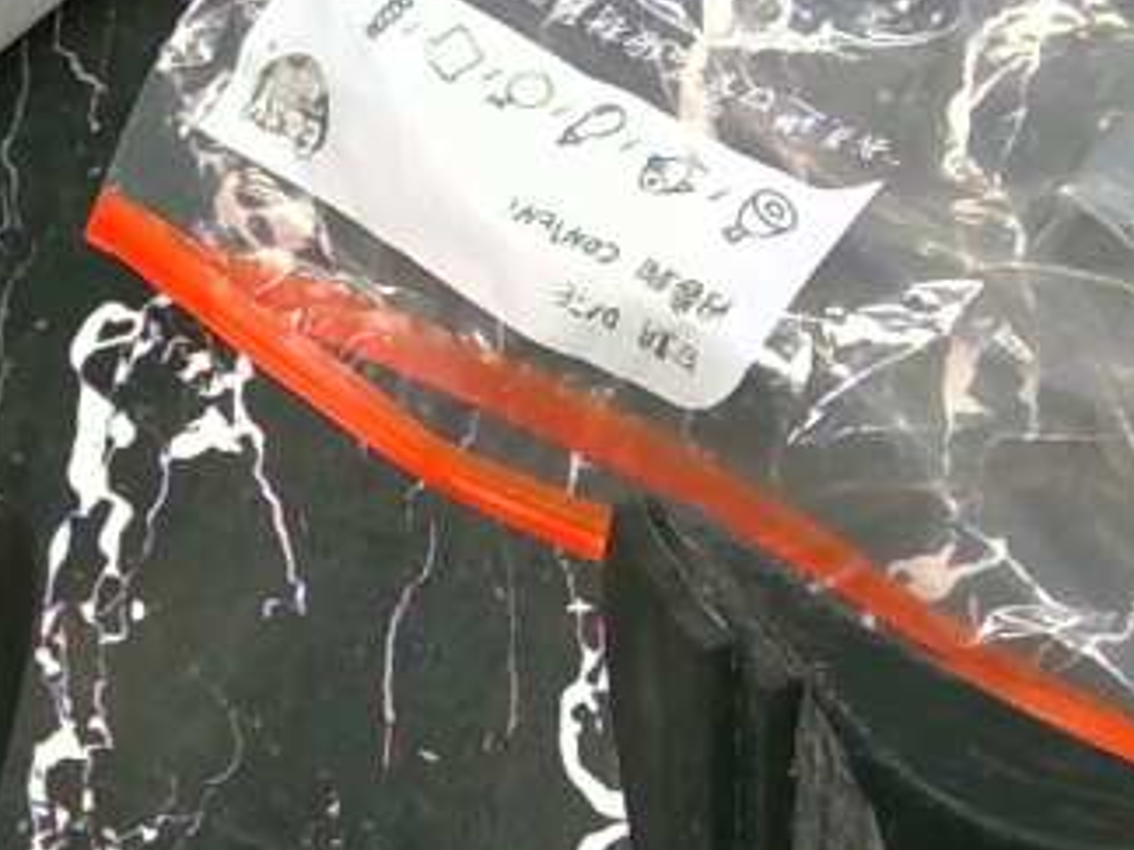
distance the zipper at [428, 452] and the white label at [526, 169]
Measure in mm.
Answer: ~59 mm.
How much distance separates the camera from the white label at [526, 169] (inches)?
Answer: ~11.2 in.
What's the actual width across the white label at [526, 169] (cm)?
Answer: ~4.9 cm.
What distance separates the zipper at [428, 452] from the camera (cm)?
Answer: ~30.1 cm.
